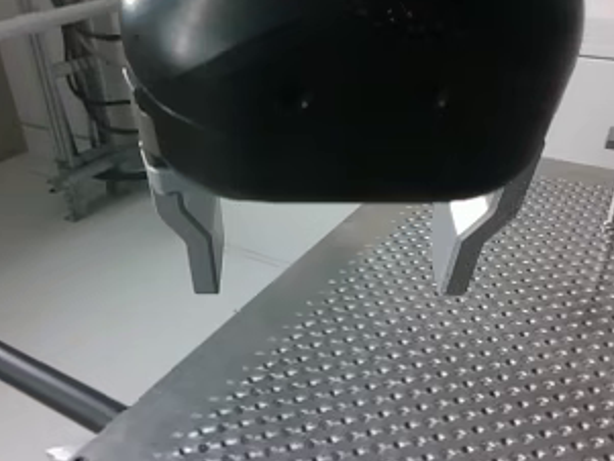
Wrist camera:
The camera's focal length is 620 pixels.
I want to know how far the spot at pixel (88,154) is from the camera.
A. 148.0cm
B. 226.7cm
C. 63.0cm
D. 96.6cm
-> B
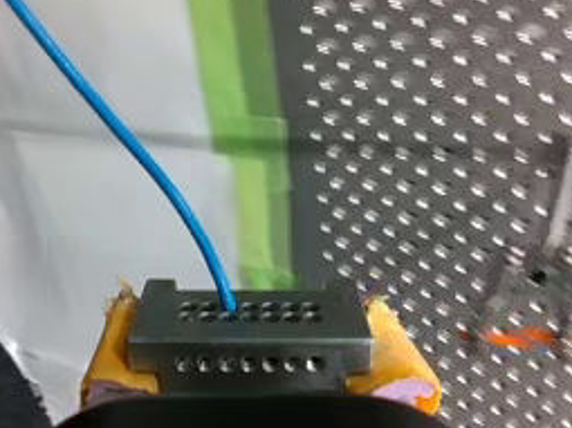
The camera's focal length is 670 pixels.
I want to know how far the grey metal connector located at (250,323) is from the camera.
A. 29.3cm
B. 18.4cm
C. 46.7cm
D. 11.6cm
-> D
